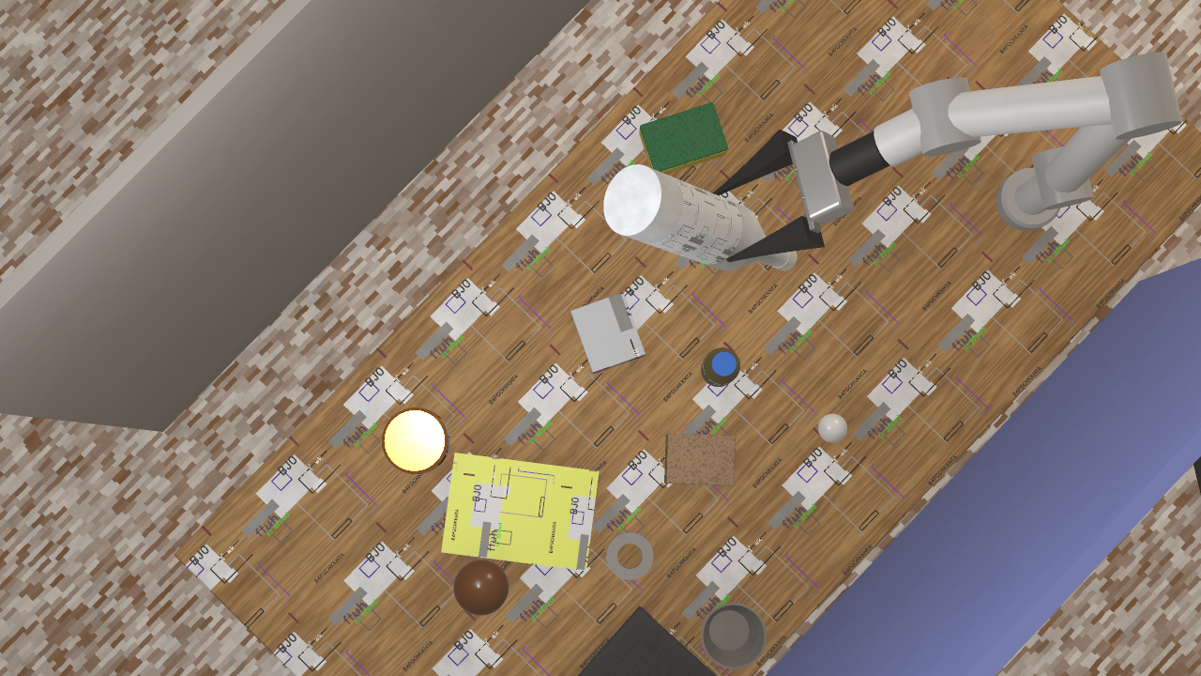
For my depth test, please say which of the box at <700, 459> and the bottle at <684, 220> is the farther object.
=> the box
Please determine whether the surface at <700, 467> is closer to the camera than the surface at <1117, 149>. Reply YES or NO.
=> NO
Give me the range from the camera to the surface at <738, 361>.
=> 205 centimetres
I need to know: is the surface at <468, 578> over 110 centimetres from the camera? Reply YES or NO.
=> YES
